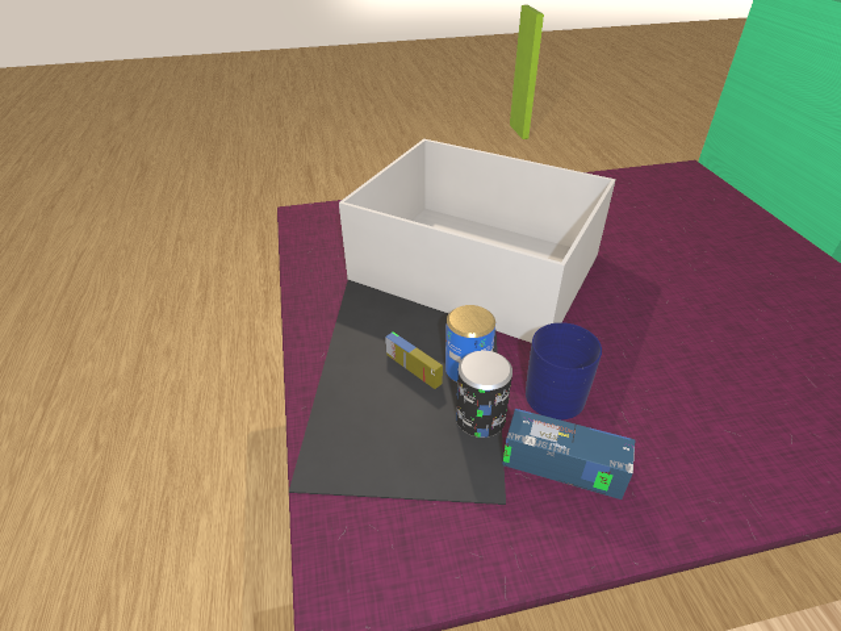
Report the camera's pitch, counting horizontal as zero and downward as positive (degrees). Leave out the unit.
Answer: 40
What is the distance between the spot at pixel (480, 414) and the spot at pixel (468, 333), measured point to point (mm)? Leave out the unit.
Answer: 120
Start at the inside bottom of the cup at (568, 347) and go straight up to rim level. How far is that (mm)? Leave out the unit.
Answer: 108
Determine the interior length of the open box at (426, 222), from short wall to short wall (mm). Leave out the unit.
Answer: 400
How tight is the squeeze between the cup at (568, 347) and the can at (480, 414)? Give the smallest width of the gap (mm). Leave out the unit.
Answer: 43
